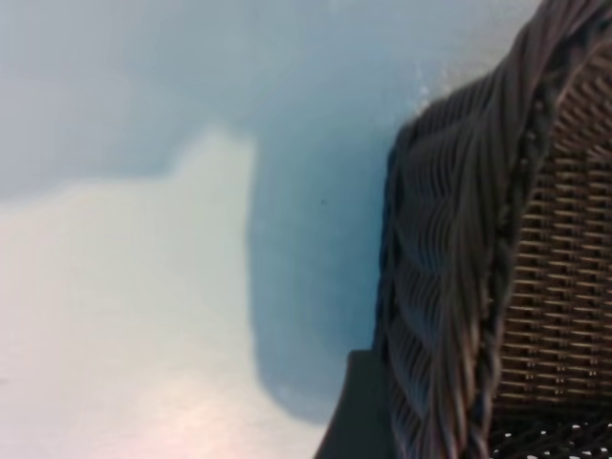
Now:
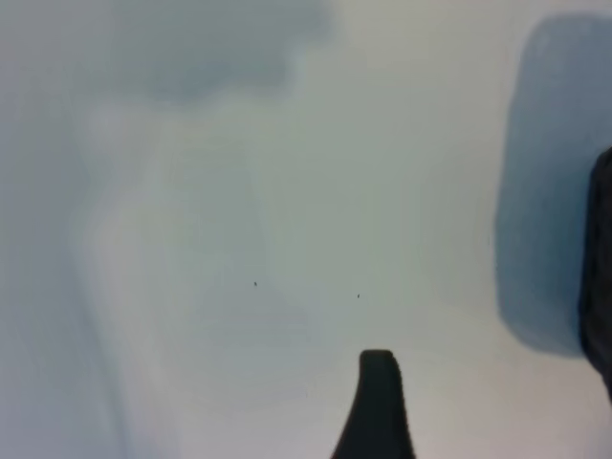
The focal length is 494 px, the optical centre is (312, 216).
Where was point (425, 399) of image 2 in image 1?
out of view
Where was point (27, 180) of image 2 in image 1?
out of view
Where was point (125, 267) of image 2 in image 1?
out of view
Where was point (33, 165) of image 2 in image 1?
out of view
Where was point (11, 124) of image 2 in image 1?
out of view
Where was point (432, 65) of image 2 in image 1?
out of view
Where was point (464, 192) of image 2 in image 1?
[251, 209]
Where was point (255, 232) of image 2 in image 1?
out of view
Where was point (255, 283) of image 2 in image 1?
out of view
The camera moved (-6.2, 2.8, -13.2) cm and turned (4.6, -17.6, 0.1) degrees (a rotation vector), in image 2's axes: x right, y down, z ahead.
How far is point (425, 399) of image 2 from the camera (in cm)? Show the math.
Match in image 1: out of view, so can't triangulate
Depth ≈ 32.3 cm
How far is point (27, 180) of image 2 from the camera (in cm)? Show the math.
Match in image 1: out of view, so can't triangulate
Depth ≈ 28.0 cm
